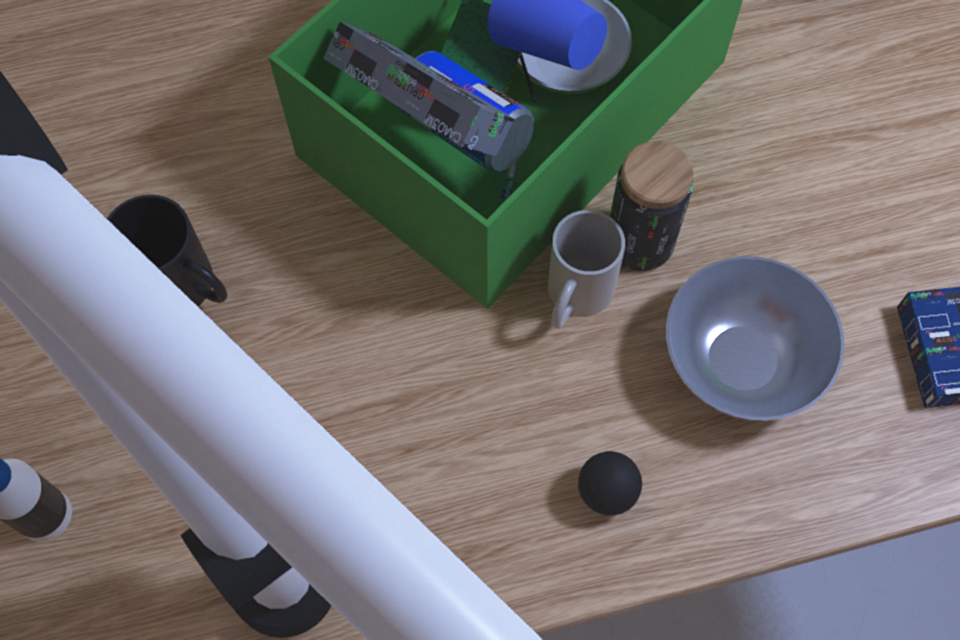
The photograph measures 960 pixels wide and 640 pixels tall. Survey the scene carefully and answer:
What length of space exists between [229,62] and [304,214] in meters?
0.203

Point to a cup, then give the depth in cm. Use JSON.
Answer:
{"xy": [549, 29], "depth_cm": 111.4}

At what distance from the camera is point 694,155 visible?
122.9cm

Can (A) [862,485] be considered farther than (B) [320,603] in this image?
Yes

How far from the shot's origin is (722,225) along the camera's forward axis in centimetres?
119.7

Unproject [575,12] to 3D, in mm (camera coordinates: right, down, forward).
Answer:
(88, -283, 1109)

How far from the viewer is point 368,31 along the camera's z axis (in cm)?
117.6

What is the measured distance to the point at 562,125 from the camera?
1.240 meters

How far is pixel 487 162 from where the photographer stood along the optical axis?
108.9 centimetres

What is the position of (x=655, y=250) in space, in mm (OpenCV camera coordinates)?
(165, -65, 1132)

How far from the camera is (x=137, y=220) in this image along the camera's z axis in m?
1.130

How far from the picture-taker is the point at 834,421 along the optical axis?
1.116 meters

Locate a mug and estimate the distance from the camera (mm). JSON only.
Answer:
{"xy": [587, 252], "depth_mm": 1169}

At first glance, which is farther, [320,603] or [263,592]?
[320,603]

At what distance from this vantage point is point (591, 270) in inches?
46.22

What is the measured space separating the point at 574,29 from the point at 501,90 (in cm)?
11.0

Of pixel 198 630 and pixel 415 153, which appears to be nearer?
pixel 198 630

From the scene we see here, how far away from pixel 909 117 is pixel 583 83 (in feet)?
1.110

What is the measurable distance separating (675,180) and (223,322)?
1.470 ft
